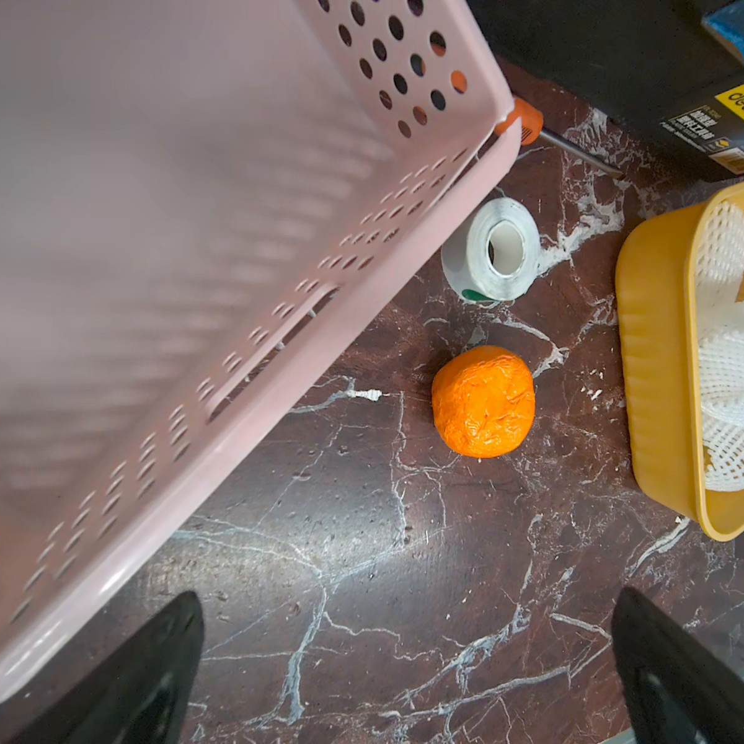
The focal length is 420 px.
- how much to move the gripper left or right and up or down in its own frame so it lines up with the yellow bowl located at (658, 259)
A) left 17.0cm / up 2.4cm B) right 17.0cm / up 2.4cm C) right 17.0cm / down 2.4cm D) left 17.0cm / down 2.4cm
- B
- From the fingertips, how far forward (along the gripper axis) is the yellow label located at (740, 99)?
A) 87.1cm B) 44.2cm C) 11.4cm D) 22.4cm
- D
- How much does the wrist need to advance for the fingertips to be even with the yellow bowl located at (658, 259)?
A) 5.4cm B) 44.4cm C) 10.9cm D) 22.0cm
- D
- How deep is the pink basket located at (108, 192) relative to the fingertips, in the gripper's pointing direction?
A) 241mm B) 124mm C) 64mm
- B
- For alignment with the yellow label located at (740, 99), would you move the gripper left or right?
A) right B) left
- A
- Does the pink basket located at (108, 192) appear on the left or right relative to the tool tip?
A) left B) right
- A
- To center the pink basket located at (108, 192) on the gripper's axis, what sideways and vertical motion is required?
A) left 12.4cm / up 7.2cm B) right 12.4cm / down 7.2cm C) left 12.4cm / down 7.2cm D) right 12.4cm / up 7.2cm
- A
